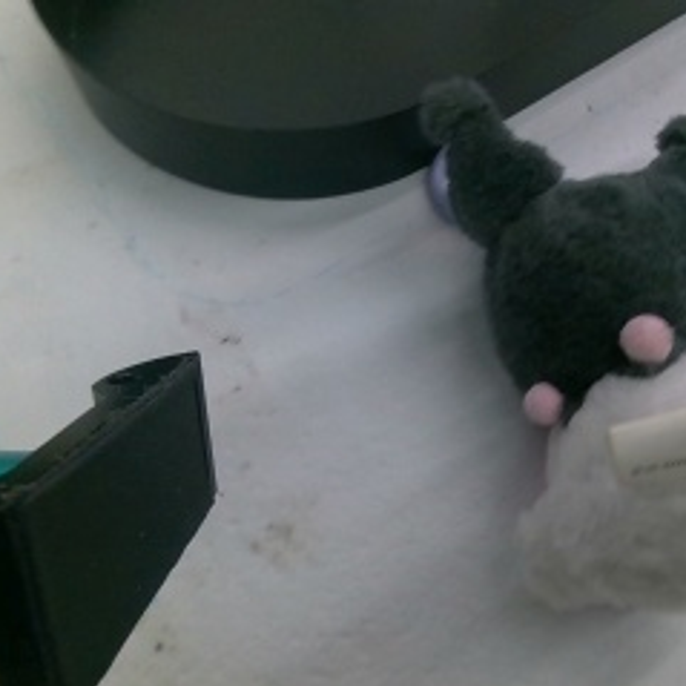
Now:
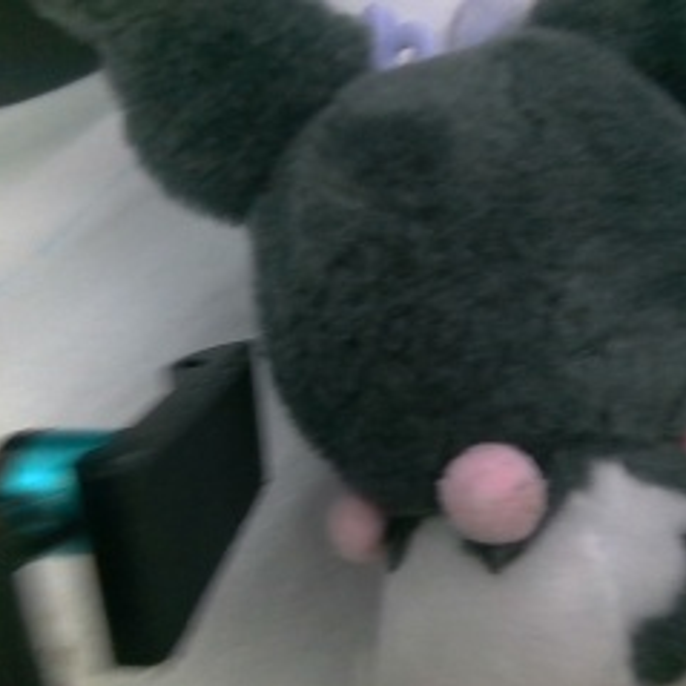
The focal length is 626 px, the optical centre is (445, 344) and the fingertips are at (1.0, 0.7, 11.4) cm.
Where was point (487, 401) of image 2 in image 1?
[645, 296]
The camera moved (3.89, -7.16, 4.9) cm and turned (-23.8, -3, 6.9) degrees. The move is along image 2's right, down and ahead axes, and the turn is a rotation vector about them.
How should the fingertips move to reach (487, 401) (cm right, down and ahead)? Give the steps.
Same point in image 1: (645, 296)
Lens distortion: small
Without the rotation = (645, 296) rotated by (23.8, 3, -6.9) degrees = (688, -27)
Parallax in y = -27 − 401 = -428 px
Pixels from centre = -27 − 344 = -371 px
Depth = (focal length × move down − pixels from centre × move ahead) / parallax = (626 × (-7.16) − (-371) × 4.9) / (-428) = (-4482.16 − (-1817.9)) / (-428) = -2664.26 / (-428) = 6.2 cm
Right of the camera = (x − centre x) × depth / focal length = (487 − 445) × 6.2 / 626 = 0.4 cm
Down from the camera = (y − centre y) × depth / focal length = (401 − 344) × 6.2 / 626 = 0.6 cm
From the fingertips = (right, down, depth) − fingertips = (0.4, 0.6, 6.2) − (1.0, 0.7, 11.4) = (-0.6, -0.1, -5.2) cm
If I closed now, would that point be between the fingertips? maybe
